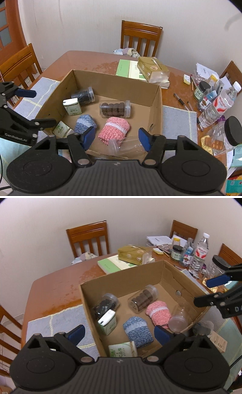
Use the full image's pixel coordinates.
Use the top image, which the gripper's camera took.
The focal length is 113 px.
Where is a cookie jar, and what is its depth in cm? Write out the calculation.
Location: (115, 109)
Endpoints: (99, 109), (130, 109)
Size in pixels = 130 − 99 = 31 px
Physical size ≈ 9.1 cm
Depth = focal length × physical size / size in pixels = 113 × 9.1 / 31 = 33.2 cm
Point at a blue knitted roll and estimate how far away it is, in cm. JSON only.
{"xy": [84, 123], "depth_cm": 29.4}
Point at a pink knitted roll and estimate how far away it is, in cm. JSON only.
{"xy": [114, 129], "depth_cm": 29.5}
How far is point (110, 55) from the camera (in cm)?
62.3
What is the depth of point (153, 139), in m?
0.10
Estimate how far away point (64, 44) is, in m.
1.23
